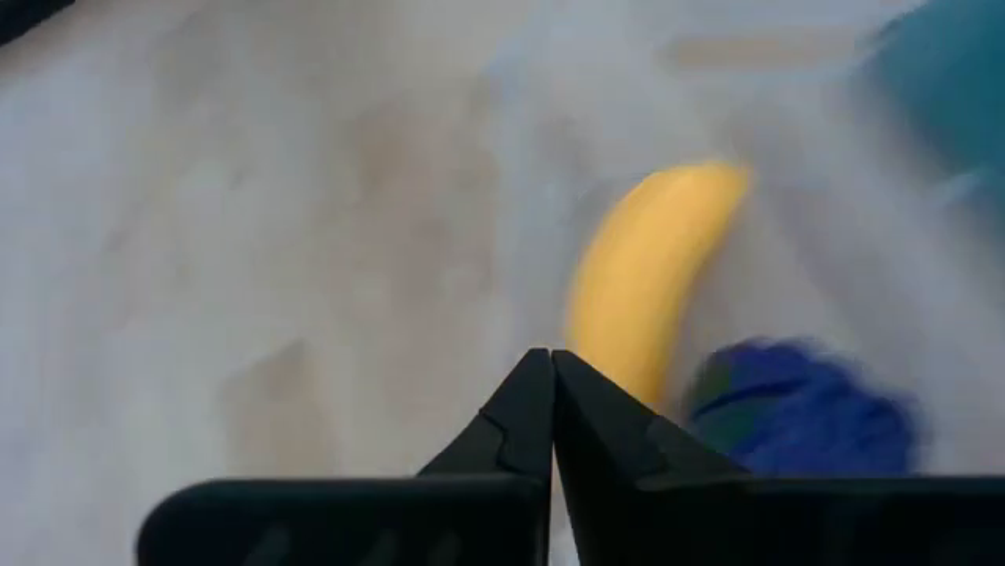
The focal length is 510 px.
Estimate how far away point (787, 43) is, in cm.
20.2
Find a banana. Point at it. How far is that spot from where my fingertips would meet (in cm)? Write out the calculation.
Where the fingertips would meet: at (553, 376), depth ≈ 11.0 cm
Banana: at (652, 268), depth ≈ 15.3 cm
Ahead = object depth − fingertip depth = 15.3 − 11.0 = 4.3 cm
Right of the fingertips ≈ 3.4 cm
Down from the fingertips ≈ -2.5 cm
Total distance = √(ahead² + right² + down²) = √(4.3² + 3.4² + (-2.5)²) = 6.0 cm
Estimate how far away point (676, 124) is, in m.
0.203
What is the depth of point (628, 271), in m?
0.154
